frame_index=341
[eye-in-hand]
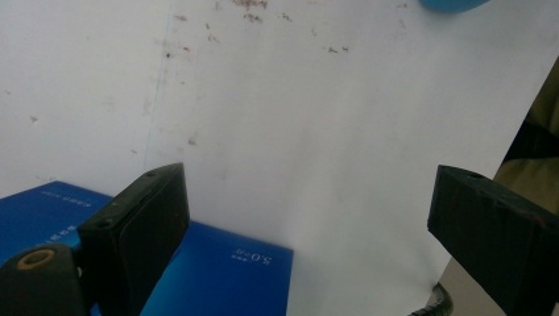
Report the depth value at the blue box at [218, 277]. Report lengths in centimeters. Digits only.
21.4

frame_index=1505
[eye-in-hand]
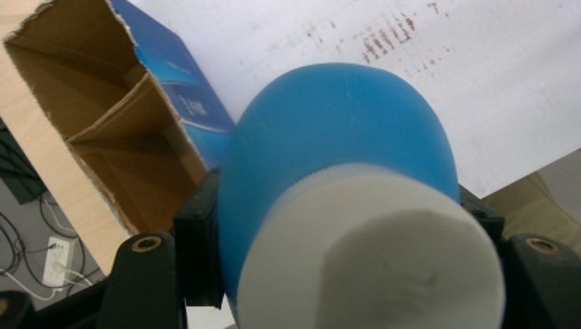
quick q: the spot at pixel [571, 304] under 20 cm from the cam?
Yes

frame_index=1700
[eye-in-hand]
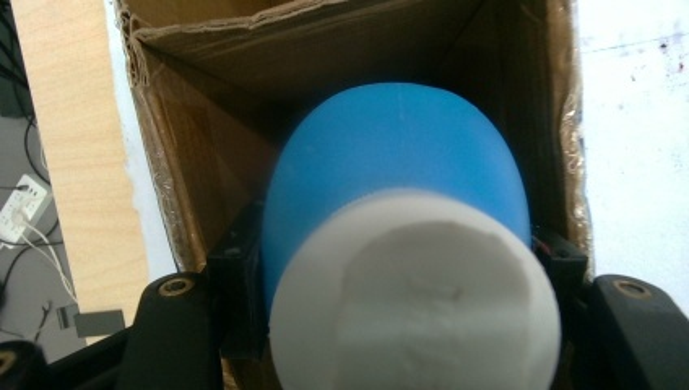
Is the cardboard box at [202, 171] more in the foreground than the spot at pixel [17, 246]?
Yes

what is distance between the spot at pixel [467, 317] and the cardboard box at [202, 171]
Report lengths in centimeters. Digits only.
8.2

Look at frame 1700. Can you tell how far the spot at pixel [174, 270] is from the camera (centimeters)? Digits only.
27.0

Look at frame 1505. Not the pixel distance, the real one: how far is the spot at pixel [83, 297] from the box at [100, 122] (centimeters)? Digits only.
22.5

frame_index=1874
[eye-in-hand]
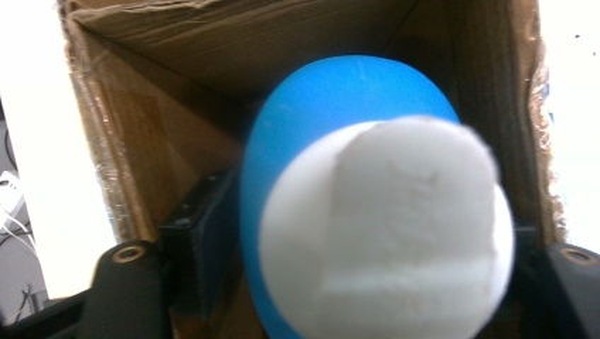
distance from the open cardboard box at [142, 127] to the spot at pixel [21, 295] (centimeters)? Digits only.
136.4

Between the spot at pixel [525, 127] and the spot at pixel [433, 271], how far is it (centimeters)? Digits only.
3.8

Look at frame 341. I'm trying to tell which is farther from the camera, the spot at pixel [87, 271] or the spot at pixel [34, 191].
spot at pixel [34, 191]

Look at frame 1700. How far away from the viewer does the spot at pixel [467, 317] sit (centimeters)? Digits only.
5.5

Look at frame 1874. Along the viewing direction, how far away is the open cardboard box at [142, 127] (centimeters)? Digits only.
8.5

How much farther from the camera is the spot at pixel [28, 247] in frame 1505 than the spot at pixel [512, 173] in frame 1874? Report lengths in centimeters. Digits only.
118.2

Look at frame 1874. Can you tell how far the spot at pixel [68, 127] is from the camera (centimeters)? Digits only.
26.3

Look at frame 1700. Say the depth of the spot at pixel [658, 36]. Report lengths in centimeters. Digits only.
21.9

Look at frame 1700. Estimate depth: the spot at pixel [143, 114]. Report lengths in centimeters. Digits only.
8.4

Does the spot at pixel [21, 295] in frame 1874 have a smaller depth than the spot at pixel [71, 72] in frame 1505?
No

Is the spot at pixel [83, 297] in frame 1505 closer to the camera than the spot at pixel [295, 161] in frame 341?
Yes

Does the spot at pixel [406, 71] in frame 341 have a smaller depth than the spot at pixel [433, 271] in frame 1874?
No

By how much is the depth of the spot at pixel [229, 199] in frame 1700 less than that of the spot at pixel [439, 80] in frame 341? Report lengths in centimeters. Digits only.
10.7

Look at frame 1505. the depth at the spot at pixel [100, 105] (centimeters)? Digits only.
33.8

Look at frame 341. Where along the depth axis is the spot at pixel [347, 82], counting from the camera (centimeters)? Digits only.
23.2

